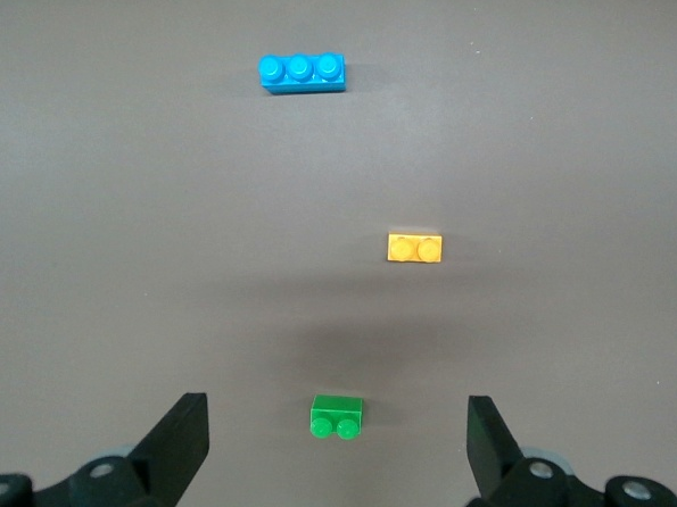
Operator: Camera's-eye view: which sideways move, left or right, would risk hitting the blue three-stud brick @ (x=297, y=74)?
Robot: left
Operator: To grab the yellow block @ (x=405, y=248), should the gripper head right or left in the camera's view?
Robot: right
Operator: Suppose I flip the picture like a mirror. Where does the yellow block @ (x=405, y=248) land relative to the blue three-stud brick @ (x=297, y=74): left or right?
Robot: left
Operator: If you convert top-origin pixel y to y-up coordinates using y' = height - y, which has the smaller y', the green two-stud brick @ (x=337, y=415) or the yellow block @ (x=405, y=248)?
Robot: the green two-stud brick
